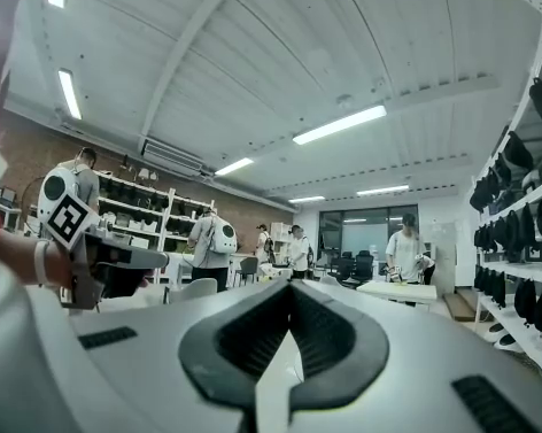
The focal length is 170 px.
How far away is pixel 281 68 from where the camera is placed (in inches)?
56.03

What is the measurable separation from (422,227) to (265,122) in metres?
4.533

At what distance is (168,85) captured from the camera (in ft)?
5.773

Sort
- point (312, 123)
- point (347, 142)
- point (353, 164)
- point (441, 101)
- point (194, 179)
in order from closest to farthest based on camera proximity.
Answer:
point (441, 101), point (312, 123), point (347, 142), point (353, 164), point (194, 179)

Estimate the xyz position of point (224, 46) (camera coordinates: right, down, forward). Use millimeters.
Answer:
(-516, -1641, 1226)

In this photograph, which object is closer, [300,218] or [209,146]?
[209,146]

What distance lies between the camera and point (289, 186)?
4.972m

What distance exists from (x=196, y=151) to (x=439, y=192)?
6.277 metres

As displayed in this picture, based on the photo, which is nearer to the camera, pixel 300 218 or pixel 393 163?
pixel 393 163

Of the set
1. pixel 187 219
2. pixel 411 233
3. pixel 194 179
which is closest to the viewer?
pixel 411 233

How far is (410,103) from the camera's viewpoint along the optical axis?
128.1 cm

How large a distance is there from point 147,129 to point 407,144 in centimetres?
442.0

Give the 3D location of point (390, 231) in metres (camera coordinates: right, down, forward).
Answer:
(3.573, 0.527, 4.487)

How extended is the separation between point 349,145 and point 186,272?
3254 mm

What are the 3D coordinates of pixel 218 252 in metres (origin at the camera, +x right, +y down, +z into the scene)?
(-0.658, 0.451, 2.163)

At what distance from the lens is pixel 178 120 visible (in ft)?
8.217

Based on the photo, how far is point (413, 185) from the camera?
360.2cm

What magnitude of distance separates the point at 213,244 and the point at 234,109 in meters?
1.855

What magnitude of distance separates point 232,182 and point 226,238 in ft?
10.928

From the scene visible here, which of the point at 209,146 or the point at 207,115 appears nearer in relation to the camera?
the point at 207,115

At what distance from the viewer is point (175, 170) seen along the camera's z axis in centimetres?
401.2

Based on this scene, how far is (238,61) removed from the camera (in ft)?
4.583

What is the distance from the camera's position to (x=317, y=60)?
1028 mm
